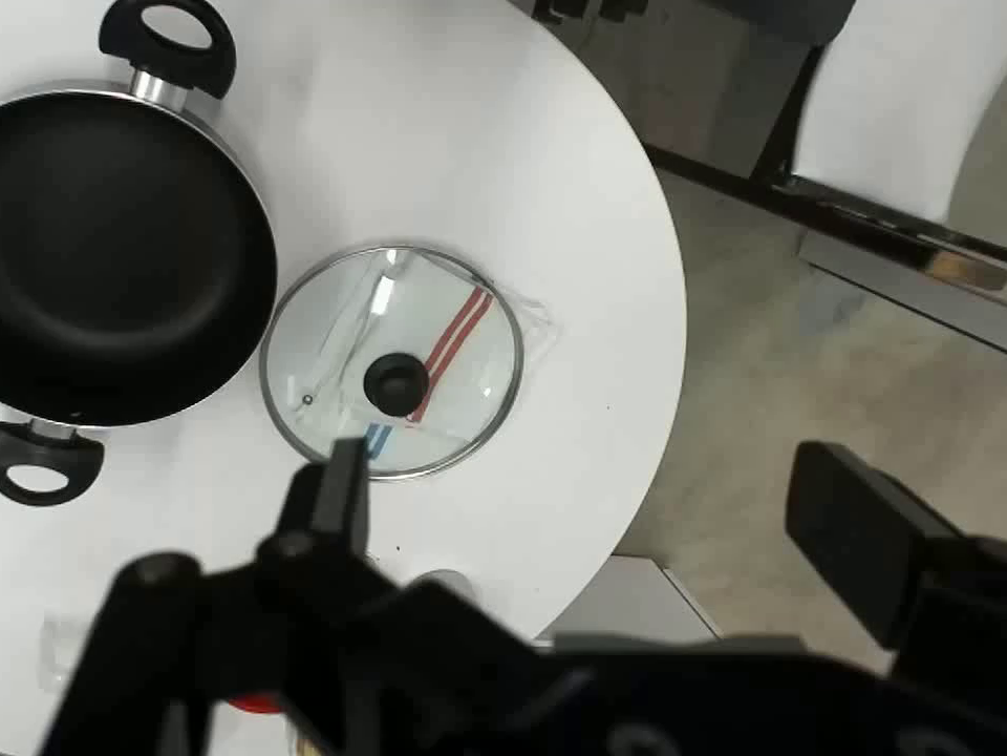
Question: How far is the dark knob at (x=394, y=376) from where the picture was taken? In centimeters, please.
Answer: approx. 73 centimeters

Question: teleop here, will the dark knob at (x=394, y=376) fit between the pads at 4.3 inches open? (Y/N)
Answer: Y

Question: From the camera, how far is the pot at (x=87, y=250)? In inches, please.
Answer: approx. 25 inches

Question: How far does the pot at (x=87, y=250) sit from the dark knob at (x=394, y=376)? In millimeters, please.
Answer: approx. 284 millimeters

